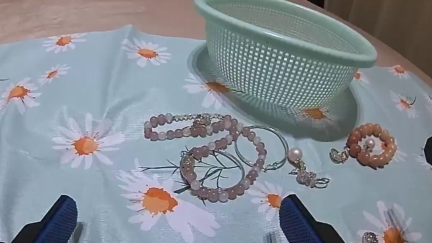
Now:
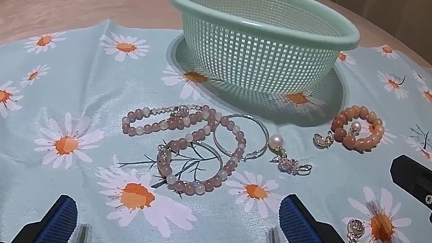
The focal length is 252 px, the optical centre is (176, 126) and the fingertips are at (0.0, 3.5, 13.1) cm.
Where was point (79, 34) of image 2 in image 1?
[100, 37]
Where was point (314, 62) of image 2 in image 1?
[331, 77]
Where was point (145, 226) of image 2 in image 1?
[167, 231]
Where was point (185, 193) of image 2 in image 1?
[208, 200]
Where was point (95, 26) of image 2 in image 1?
[116, 30]
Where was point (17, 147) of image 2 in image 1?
[34, 144]
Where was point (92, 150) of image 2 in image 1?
[113, 153]
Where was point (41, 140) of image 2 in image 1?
[59, 139]
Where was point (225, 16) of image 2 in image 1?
[250, 27]
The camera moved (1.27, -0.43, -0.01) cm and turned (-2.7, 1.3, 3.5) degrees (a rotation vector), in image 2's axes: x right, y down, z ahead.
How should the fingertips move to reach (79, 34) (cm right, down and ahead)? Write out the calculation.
Match in image 1: (100, 37)
Lens distortion: too large to triangulate
Depth: about 29.8 cm
Right of the camera: about -12.8 cm
Down from the camera: about -12.2 cm
From the fingertips = (right, down, depth) - fingertips = (-12.8, -12.2, 29.8) - (0.0, 3.5, 13.1) = (-12.8, -15.7, 16.7) cm
Between the fingers? no
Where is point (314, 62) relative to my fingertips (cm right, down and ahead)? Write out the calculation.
Match in image 1: (331, 77)
Lens distortion: too large to triangulate
Depth: about 17.7 cm
Right of the camera: about 11.2 cm
Down from the camera: about -5.2 cm
From the fingertips = (right, down, depth) - fingertips = (11.2, -5.2, 17.7) - (0.0, 3.5, 13.1) = (11.2, -8.7, 4.6) cm
Between the fingers? no
